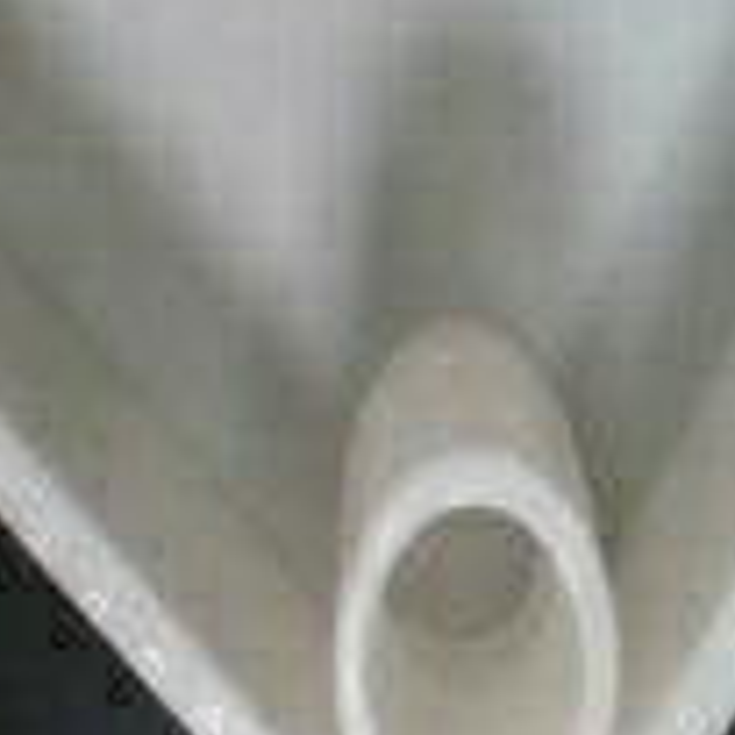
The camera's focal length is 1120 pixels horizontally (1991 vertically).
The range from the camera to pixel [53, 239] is 154 millimeters.
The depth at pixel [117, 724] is 170 millimeters.
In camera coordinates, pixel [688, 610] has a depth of 143 millimeters.
